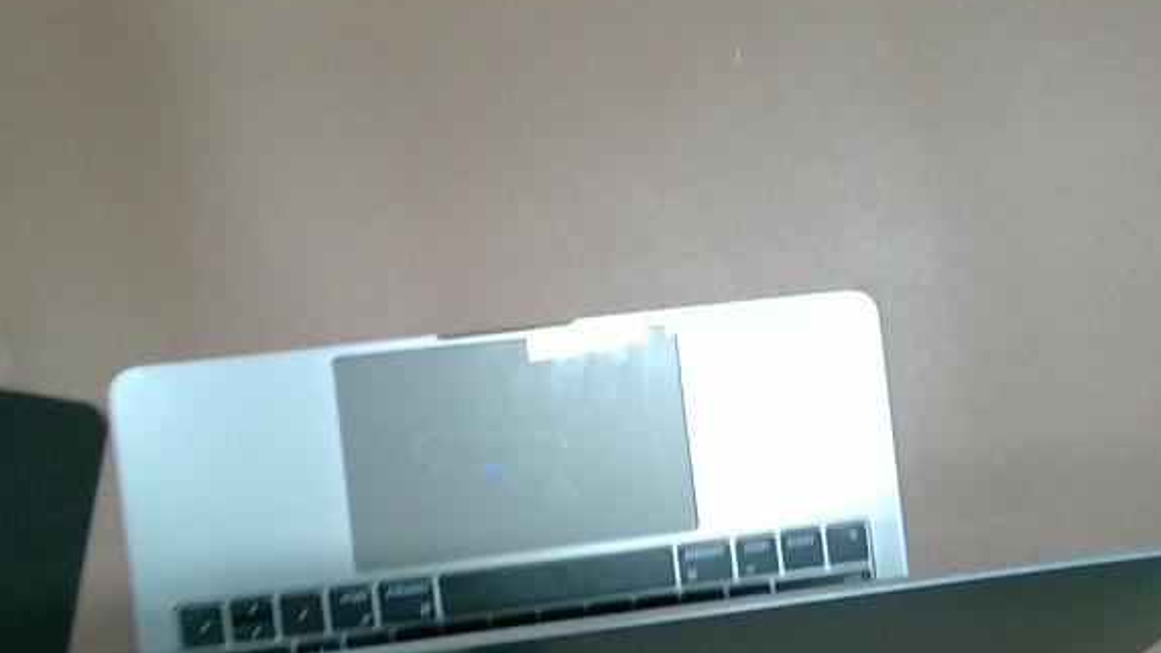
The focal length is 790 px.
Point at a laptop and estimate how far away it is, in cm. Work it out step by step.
Location: (354, 497)
Opposite edges: (124, 523), (892, 437)
Size in pixels = √((892 − 124)² + (523 − 437)²) = 773 px
Real size ≈ 30.4 cm
Depth = focal length × real size / size in pixels = 790 × 30.4 / 773 = 31.1 cm
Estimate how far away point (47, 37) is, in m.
0.31
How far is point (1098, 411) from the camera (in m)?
0.33
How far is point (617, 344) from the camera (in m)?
0.32
